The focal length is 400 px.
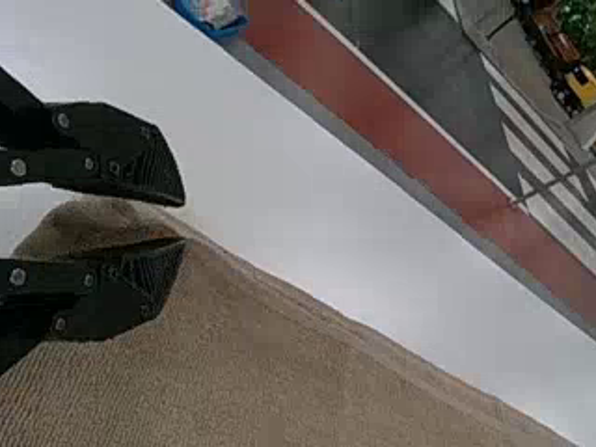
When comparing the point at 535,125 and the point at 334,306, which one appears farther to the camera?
the point at 535,125

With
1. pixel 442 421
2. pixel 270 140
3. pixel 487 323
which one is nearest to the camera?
pixel 442 421

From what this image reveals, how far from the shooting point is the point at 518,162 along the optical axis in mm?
4095

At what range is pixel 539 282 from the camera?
2.875 metres

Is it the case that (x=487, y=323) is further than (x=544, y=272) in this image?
No

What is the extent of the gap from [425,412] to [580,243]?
15.710 feet

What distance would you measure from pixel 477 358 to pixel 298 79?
1.954 metres

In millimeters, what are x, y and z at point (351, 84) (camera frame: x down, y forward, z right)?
(-867, 2495, 334)

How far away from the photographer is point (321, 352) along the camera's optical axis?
27.7 centimetres

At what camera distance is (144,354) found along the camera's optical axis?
0.695 feet

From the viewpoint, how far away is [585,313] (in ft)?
10.502

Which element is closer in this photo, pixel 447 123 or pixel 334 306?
pixel 334 306

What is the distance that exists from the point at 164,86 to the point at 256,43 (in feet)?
6.228

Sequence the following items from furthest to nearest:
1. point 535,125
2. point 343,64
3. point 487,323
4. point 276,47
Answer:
point 535,125, point 343,64, point 276,47, point 487,323

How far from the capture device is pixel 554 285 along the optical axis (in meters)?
3.038

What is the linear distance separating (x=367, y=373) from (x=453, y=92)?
407.8 cm

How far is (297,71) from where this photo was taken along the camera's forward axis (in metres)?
2.160

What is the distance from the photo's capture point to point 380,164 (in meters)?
2.235

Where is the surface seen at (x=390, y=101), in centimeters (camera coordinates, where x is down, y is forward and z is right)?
(-84.8, 276.0, 64.2)

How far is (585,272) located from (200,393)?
458.8cm

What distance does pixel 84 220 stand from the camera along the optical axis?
0.211 metres

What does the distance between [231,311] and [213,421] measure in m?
0.063

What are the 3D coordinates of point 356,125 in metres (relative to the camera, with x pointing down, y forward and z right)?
(-0.557, 2.276, 0.336)
